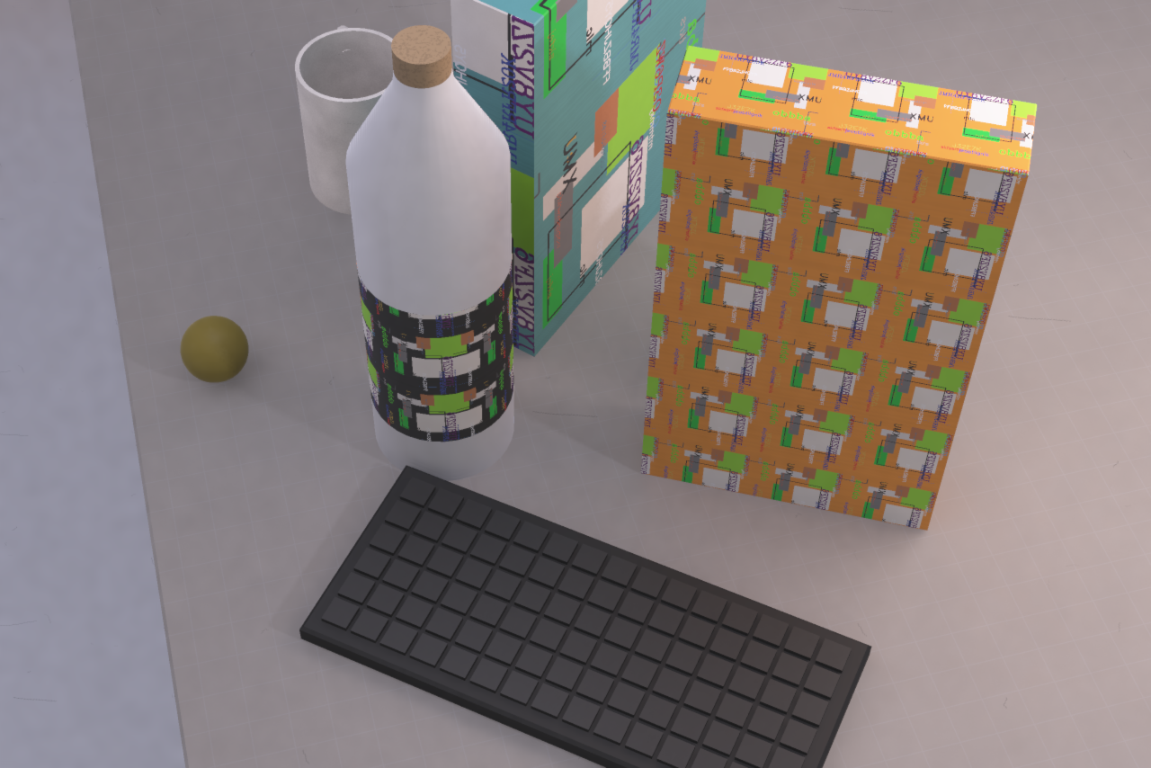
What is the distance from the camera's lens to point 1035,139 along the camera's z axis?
135.3 centimetres

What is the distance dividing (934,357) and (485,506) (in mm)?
285

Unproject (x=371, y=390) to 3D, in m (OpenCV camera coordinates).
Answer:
(-0.123, 0.004, 1.129)

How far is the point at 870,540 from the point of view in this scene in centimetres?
112.9

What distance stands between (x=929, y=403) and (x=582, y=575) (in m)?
0.22

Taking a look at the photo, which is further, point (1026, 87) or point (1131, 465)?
point (1026, 87)

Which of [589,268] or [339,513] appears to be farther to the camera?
[589,268]

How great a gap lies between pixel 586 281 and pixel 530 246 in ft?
0.36

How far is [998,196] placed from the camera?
36.02 inches

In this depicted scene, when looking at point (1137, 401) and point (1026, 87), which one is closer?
point (1137, 401)

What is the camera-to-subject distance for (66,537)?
2.17 meters

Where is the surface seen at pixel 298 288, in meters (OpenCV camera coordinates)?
(-0.186, -0.064, 1.250)

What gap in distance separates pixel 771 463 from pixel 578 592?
14.2 centimetres

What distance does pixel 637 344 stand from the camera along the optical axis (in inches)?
48.18

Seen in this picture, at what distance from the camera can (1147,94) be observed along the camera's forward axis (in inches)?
54.57

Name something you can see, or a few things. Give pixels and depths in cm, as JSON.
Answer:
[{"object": "keyboard", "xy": [581, 638], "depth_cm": 106.2}, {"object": "bottle", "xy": [434, 265], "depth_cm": 100.0}]

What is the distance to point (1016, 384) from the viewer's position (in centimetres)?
120.8

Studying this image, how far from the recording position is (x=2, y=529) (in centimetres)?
217.2
